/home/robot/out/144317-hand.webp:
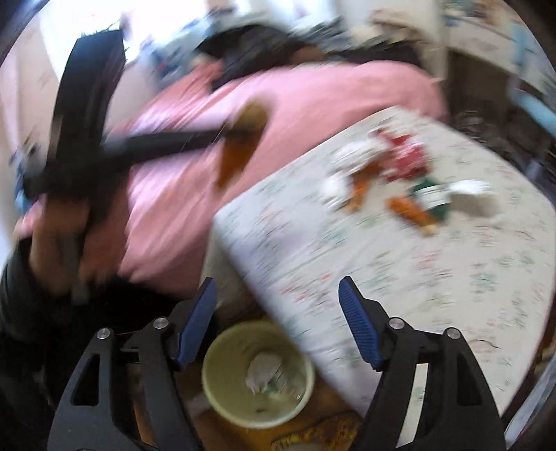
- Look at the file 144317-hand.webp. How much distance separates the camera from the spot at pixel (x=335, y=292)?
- Depth: 8.3 inches.
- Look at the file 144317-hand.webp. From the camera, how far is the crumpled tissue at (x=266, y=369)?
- It's about 18.3 inches away.
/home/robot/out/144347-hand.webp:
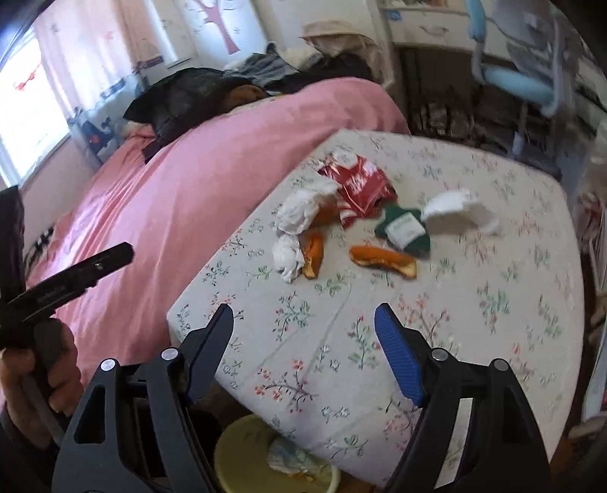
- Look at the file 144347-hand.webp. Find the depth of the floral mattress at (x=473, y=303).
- Roughly 7.2 inches from the viewpoint.
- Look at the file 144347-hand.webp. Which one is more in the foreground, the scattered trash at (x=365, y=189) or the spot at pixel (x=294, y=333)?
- The closer one is the spot at pixel (x=294, y=333).
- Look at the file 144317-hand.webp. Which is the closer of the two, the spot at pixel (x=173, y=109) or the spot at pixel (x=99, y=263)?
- The spot at pixel (x=99, y=263), I think.
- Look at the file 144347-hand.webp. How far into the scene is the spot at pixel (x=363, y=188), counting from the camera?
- Approximately 12.3 inches.
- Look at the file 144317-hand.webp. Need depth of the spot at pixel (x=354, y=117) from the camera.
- Around 15.7 inches.
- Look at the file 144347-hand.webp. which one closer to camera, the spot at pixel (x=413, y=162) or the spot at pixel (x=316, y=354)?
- It's the spot at pixel (x=316, y=354).
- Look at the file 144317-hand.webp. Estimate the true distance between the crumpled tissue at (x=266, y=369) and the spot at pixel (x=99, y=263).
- Around 19.6 inches.
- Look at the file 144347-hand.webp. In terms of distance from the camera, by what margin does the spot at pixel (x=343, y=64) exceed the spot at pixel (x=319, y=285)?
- Around 19.7 inches deeper.
